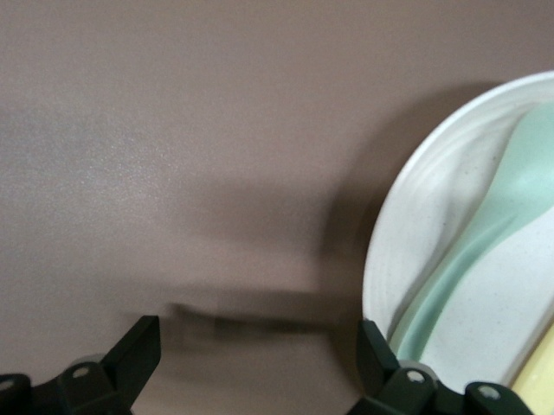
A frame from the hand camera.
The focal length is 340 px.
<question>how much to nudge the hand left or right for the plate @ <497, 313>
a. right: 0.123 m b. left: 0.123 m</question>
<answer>a</answer>
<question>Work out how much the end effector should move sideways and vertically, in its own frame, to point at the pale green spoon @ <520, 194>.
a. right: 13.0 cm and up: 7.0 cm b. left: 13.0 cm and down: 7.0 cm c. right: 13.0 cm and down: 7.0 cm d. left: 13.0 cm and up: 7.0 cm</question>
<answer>a</answer>
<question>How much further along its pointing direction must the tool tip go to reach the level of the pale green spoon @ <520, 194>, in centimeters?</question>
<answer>0.8 cm.</answer>
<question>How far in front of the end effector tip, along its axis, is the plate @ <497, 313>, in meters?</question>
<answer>0.009 m.</answer>
